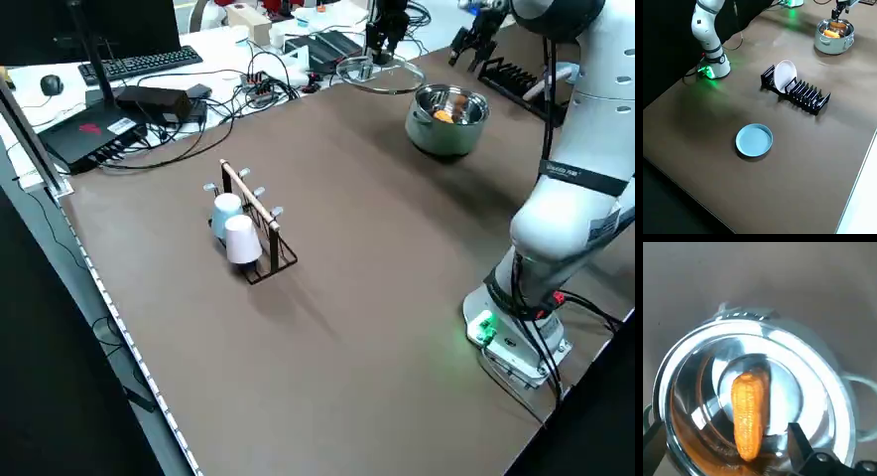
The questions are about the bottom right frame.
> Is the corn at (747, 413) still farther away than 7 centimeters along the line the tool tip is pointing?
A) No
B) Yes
B)
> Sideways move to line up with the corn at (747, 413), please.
right by 1.8 centimeters
